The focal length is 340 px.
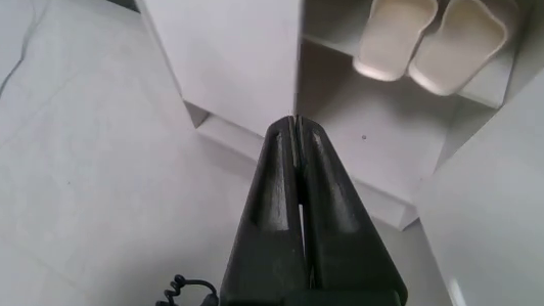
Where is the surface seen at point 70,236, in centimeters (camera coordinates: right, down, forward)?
(-50.7, 21.0, 83.5)

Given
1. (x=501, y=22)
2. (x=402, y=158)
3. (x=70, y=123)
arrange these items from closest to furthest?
(x=501, y=22) → (x=402, y=158) → (x=70, y=123)

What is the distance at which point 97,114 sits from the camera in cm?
99.3

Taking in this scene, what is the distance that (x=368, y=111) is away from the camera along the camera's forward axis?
760 mm

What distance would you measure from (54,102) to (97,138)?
0.215 meters

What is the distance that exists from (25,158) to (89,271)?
40.6 centimetres

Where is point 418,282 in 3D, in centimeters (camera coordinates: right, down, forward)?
(32.1, 28.4, 73.3)

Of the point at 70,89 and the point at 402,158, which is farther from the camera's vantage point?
the point at 70,89

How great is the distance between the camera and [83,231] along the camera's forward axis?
83.9 centimetres

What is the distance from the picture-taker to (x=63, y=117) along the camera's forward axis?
99.5 cm

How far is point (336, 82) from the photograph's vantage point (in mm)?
797

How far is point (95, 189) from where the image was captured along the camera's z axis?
888mm

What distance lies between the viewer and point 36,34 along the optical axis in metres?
1.149

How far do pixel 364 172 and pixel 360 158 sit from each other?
0.115 feet

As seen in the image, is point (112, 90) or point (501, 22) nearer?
point (501, 22)

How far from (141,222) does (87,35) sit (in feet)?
2.325

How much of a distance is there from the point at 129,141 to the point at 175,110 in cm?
15.7

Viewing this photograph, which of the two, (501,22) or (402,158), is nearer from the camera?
(501,22)

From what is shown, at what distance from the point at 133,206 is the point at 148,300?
0.770ft

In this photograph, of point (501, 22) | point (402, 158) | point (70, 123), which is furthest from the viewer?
point (70, 123)

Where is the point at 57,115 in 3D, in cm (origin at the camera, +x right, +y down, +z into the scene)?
(-65.0, -11.5, 100.0)

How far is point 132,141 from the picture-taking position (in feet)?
3.093

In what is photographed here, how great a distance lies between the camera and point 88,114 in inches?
39.17
